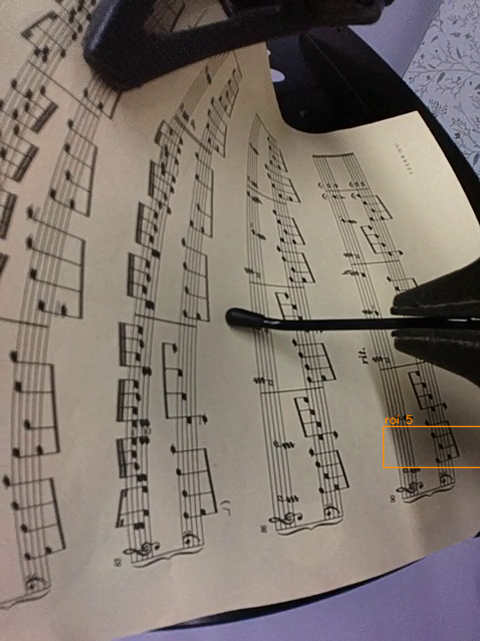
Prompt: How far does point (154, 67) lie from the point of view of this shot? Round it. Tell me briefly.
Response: 7 cm.

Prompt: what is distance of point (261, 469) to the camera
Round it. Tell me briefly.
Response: Estimated at 10 cm.

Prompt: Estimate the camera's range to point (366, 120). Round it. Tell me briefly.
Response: Roughly 18 cm.

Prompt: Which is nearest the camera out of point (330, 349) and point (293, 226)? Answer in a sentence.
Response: Point (330, 349) sits closer.

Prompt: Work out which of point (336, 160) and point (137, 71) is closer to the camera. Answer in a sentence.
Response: It looks like point (137, 71) is nearer.

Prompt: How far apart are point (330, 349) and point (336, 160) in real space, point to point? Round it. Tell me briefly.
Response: Looks like 10 cm.

